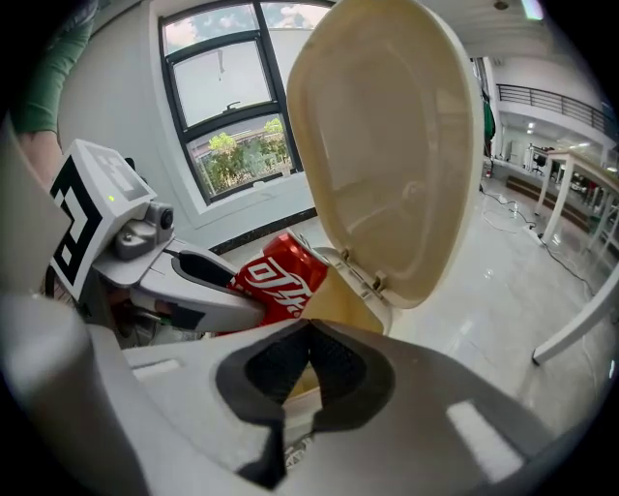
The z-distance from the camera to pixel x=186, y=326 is 83 millimetres.
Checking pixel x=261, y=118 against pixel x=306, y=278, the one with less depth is pixel x=306, y=278.
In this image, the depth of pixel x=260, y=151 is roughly 1169 millimetres.
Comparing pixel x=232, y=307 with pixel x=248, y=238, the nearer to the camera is pixel x=232, y=307.
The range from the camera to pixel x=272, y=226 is 1218 millimetres.
